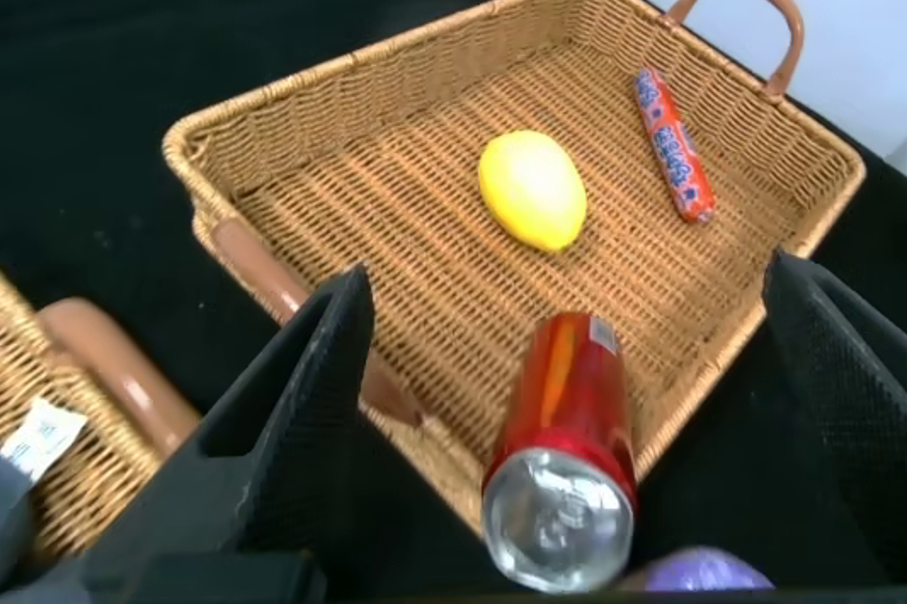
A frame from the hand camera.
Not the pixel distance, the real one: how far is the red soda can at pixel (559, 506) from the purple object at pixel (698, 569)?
Approx. 0.054 meters
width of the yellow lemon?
Approx. 0.080 meters
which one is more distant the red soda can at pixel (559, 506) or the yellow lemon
The yellow lemon
